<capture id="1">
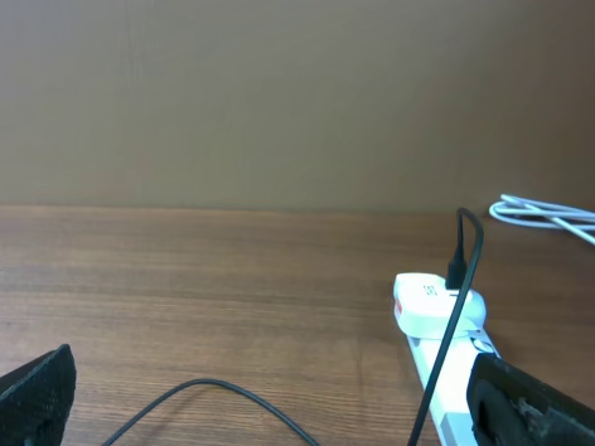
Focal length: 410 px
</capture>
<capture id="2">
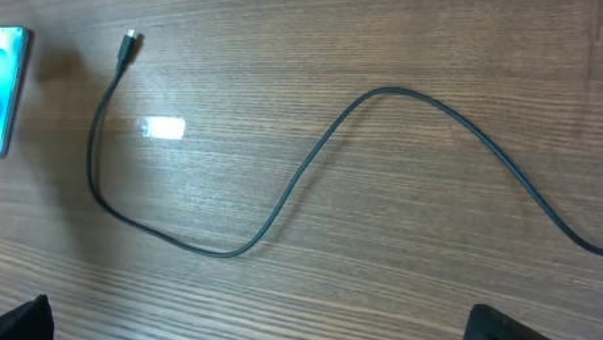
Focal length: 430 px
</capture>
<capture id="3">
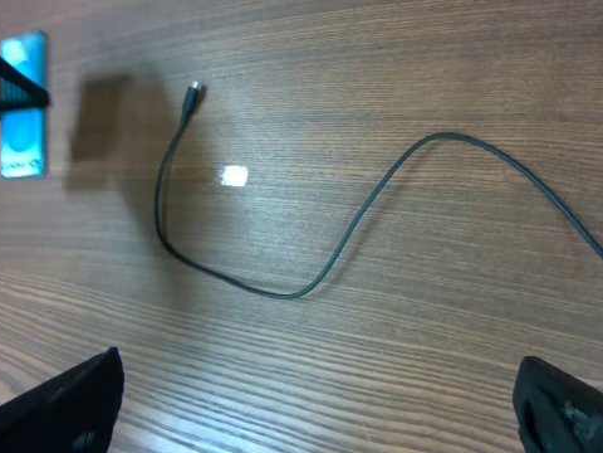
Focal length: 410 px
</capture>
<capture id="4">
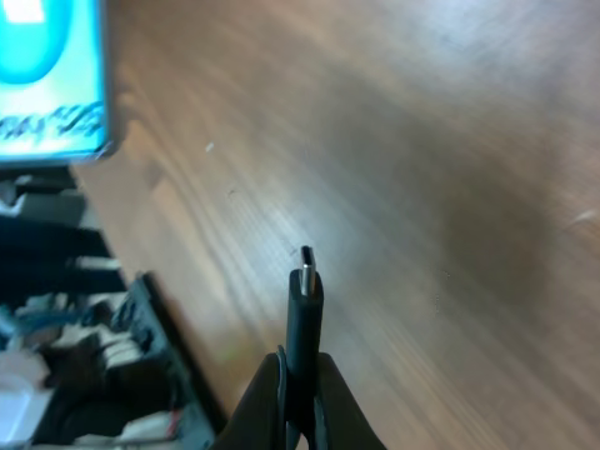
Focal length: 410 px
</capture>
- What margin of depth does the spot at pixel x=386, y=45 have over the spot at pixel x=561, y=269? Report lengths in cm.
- 7.9 cm
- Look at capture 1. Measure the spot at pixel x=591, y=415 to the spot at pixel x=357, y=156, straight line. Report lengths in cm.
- 54.8 cm
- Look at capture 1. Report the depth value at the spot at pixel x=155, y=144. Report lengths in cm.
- 58.7 cm
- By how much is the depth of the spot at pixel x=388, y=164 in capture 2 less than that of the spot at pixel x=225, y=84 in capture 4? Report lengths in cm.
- 13.0 cm
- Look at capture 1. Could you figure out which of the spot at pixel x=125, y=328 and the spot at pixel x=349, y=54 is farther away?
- The spot at pixel x=349, y=54
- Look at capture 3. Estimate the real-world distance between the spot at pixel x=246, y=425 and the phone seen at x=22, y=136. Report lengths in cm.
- 35.8 cm
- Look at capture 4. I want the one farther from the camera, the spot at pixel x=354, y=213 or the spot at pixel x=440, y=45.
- The spot at pixel x=354, y=213
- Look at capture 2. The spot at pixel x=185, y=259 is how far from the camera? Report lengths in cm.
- 34.6 cm
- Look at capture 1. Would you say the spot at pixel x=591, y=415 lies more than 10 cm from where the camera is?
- No
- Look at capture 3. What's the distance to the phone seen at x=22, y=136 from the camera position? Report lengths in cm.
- 42.1 cm
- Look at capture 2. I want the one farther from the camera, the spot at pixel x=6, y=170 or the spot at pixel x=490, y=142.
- The spot at pixel x=6, y=170
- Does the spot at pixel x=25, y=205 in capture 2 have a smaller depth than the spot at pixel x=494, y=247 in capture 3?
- No
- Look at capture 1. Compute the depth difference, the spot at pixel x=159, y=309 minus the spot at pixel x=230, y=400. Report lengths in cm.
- 9.5 cm
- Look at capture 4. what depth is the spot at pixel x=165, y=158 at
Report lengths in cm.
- 51.8 cm
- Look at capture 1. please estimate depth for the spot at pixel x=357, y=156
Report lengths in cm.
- 60.0 cm
